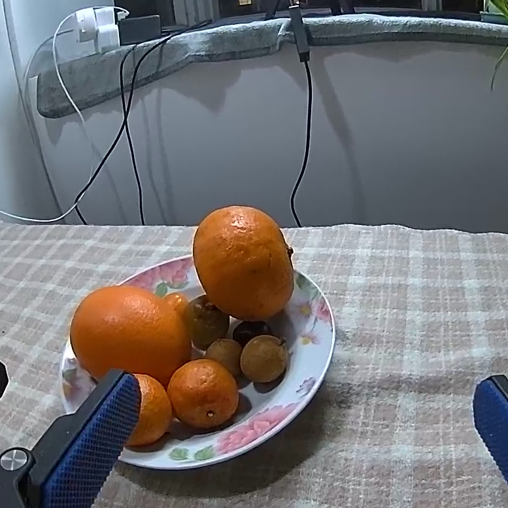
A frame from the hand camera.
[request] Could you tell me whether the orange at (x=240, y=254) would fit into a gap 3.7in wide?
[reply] yes
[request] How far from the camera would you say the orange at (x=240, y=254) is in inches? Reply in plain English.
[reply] About 8.7in from the camera.
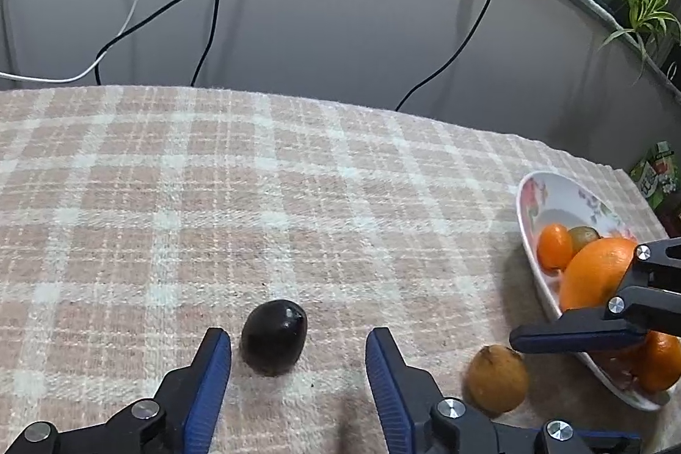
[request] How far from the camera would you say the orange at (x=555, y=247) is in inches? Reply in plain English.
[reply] About 7.4in from the camera.
